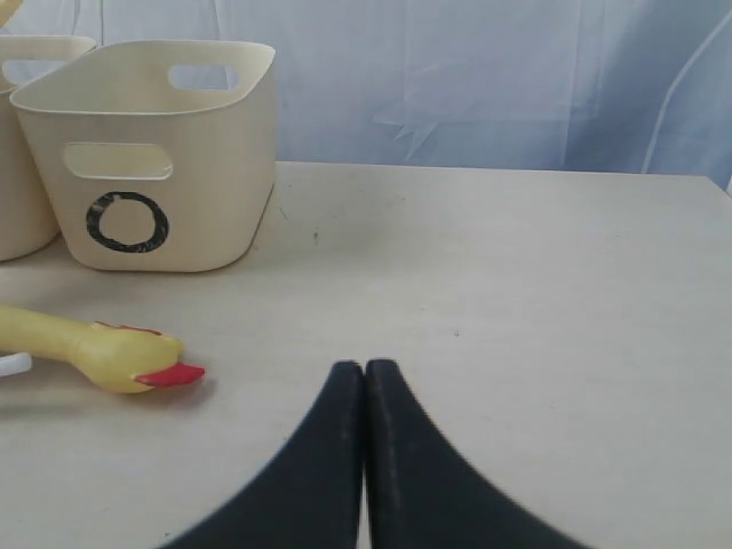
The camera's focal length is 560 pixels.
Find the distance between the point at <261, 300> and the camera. 45.7 cm.
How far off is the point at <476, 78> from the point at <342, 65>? 17.8 cm.
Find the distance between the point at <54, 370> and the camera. 38.8 cm.
